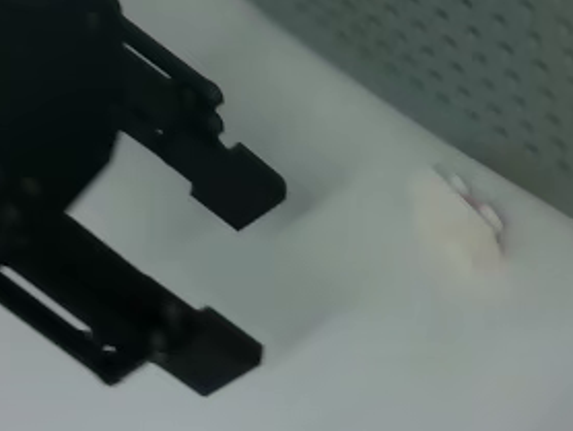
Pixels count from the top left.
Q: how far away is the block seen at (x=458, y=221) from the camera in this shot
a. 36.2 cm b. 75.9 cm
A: a
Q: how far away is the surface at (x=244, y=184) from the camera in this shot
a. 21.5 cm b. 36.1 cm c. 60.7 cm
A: b
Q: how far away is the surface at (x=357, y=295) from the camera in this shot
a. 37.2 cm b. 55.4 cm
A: a
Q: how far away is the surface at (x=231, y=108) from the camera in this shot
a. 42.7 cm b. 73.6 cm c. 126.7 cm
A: a
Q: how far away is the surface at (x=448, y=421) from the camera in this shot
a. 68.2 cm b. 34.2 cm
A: b
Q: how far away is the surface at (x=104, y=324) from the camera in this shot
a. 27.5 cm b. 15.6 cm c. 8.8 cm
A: a
